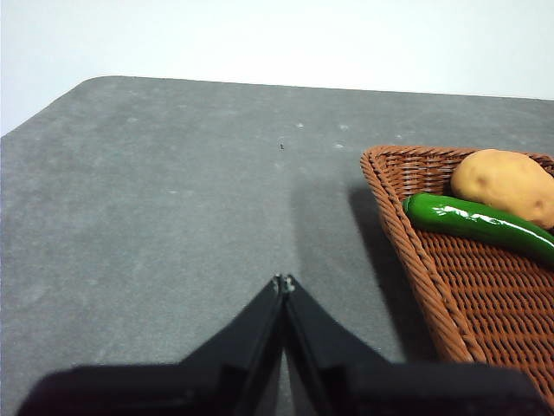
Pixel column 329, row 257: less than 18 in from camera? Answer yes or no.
Yes

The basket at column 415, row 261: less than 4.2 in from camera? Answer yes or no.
No

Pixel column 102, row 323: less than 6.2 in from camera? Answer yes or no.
No

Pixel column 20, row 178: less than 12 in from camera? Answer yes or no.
No

